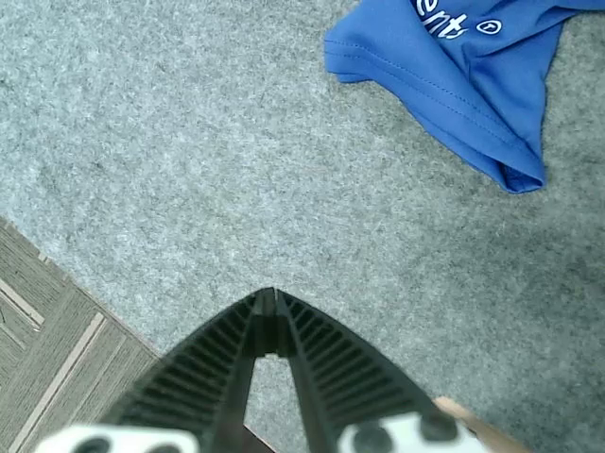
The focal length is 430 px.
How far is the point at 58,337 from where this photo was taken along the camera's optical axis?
3.572 ft

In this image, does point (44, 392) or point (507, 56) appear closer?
point (507, 56)

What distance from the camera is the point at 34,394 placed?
43.20 inches

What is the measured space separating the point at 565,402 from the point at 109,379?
107.5 centimetres

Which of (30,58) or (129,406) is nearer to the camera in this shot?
(129,406)

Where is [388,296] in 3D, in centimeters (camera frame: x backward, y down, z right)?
(-25.2, 4.1, 5.2)

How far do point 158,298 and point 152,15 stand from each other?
195mm

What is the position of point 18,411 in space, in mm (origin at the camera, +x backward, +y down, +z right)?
(-1106, 481, -734)

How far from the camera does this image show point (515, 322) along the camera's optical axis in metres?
0.236

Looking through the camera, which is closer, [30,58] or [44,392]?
[30,58]

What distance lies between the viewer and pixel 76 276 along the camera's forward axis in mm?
304

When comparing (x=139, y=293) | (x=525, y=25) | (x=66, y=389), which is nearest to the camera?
(x=525, y=25)

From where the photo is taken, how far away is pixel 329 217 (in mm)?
263

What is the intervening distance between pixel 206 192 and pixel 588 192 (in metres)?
0.224

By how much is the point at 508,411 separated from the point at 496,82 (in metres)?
0.180

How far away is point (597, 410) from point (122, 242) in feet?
0.995

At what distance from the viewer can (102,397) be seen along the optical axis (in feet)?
3.491

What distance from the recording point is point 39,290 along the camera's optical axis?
110.2 cm

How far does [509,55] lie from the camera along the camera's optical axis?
0.232m

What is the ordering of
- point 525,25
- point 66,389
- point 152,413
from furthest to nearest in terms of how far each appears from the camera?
point 66,389
point 525,25
point 152,413

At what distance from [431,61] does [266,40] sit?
0.364 feet

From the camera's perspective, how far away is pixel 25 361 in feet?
3.629

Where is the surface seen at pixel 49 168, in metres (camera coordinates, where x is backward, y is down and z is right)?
(-0.312, -0.043, -0.183)
